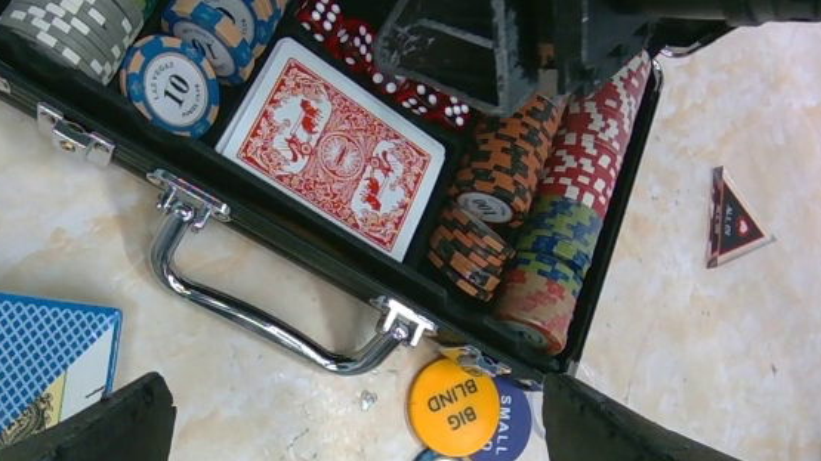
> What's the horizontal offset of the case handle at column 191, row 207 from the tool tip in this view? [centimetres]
left by 6.3 cm
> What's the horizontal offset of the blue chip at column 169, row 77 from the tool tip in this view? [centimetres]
left by 7.4 cm
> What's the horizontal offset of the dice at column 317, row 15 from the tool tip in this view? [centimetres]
left by 1.8 cm
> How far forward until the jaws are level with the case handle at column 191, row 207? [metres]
0.105 m
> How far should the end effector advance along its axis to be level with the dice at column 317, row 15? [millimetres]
196 mm
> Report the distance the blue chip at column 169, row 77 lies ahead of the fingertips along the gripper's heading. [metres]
0.148 m
